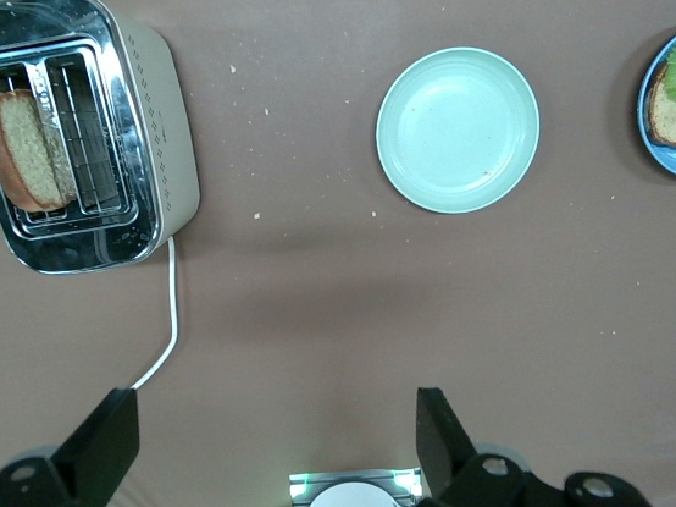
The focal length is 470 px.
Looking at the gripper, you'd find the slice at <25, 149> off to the left in this shot.
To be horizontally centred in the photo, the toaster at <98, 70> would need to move right.
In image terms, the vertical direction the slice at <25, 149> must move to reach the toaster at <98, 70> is up.
